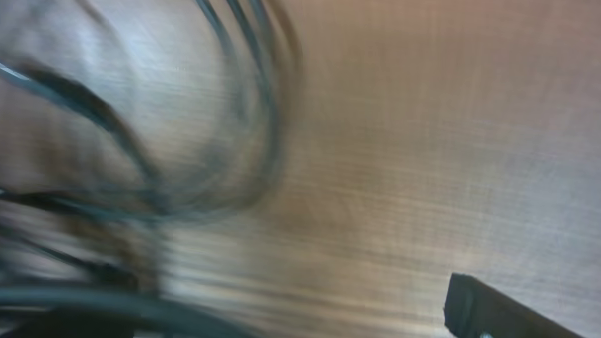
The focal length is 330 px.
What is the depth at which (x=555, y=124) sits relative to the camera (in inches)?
4.84

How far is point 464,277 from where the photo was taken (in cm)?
9.0

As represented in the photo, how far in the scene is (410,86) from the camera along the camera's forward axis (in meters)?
0.12

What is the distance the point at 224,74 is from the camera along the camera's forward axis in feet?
0.43

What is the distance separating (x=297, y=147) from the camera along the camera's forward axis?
0.13 meters

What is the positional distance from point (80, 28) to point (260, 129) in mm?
86

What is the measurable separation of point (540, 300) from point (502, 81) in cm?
8.8

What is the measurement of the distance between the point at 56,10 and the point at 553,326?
0.19 metres

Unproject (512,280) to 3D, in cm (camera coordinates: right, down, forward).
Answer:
(8.5, 4.5, 12.9)

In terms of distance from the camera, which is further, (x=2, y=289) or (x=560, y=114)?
(x=2, y=289)

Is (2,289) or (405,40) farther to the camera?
(2,289)

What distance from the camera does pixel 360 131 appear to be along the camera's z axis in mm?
128

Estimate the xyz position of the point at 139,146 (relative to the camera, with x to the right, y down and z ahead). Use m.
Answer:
(-0.068, -0.009, 0.135)

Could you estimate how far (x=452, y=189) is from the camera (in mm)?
128

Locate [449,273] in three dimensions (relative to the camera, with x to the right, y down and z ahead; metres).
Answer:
(0.060, 0.042, 0.131)

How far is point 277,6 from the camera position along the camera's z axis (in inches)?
4.97

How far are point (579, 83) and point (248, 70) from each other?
0.12 meters

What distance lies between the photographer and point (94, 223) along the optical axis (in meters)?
0.14

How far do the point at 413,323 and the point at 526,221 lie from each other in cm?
6.1

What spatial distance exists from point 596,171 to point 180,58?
16.8 centimetres
